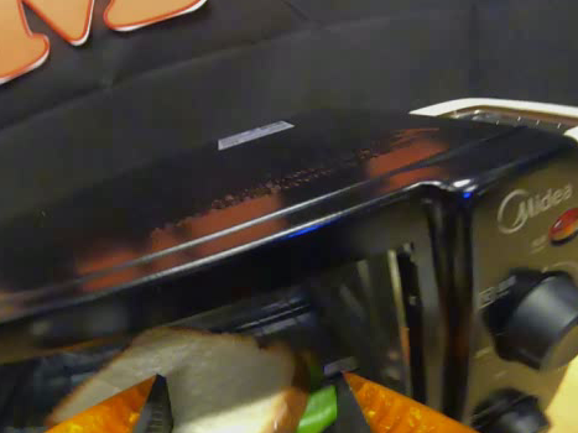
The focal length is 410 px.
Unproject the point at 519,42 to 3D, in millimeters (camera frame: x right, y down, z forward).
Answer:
(402, -332, 549)

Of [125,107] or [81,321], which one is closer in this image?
[81,321]

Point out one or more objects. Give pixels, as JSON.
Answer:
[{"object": "red indicator light", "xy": [567, 224]}, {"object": "sandwich", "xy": [220, 428]}, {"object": "black toaster oven", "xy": [307, 235]}]

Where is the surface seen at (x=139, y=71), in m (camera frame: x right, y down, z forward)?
(-0.183, -0.210, 0.453)

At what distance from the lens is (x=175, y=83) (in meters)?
0.47

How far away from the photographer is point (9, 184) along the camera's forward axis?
457 mm

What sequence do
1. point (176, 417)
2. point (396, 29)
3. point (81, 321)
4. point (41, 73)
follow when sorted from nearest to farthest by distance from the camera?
point (81, 321) < point (176, 417) < point (41, 73) < point (396, 29)

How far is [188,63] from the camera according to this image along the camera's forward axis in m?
0.46

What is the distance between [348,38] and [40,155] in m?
0.45

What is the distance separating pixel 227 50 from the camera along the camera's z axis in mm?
468

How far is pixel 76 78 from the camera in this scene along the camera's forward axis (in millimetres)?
438

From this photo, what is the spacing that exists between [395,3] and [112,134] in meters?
0.44

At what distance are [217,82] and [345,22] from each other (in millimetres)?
200

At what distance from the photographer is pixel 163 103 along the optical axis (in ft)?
1.55

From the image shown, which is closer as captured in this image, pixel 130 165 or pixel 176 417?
pixel 176 417

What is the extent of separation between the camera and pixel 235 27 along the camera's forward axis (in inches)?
18.14

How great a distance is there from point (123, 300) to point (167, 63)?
46.2cm

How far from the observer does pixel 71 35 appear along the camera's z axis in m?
0.42
